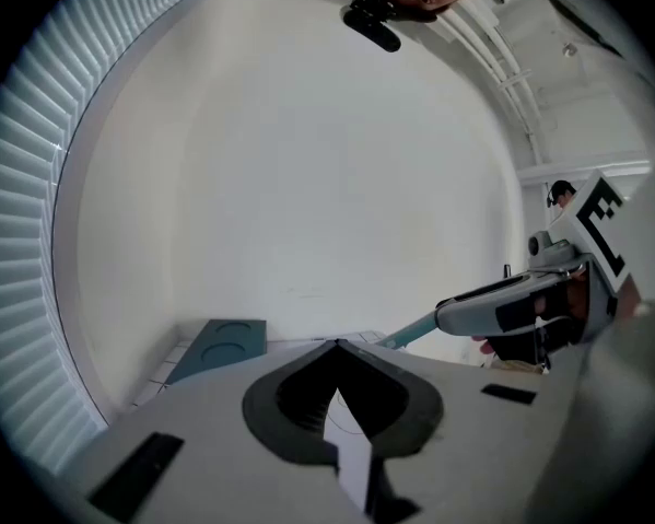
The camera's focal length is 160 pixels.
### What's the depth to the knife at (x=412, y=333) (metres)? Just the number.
0.146

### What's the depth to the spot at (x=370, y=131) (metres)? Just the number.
0.466

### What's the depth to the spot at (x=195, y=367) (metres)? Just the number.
0.191

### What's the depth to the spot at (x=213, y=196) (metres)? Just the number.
0.347

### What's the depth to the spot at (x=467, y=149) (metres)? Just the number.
0.669

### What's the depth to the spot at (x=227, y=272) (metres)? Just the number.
0.373

